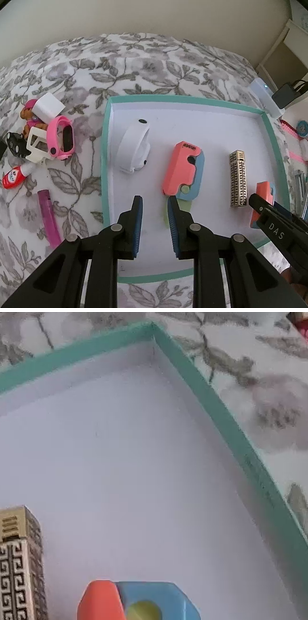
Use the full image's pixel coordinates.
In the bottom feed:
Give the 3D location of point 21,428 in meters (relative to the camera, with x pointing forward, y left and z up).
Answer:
(0.193, 0.075, 0.025)

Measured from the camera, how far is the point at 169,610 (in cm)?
9.7

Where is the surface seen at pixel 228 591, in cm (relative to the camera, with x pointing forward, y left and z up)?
(14.1, -3.3, -5.3)

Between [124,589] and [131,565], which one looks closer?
[124,589]

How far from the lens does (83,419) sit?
0.633 feet

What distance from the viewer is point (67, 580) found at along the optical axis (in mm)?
146

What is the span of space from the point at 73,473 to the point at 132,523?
0.136 feet

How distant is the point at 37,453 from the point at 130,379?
70mm

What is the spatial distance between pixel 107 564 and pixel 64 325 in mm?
189

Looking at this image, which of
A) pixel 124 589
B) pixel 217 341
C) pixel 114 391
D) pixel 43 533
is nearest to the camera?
pixel 124 589

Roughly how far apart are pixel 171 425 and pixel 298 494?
0.075m

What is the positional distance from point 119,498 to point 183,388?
0.072 metres

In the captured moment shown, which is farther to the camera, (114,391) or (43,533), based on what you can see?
(114,391)

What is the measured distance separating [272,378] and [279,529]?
0.367ft

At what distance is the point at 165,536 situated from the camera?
15.6 centimetres

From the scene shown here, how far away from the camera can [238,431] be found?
0.153 m

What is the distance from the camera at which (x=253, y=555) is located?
0.149 meters

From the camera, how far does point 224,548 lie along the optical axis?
0.498ft

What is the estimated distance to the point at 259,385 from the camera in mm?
208

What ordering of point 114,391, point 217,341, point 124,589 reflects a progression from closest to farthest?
point 124,589
point 114,391
point 217,341

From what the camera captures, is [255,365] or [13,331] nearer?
[255,365]

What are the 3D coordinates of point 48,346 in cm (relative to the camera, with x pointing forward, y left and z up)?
(23.7, 7.3, 9.0)

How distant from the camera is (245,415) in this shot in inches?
7.65
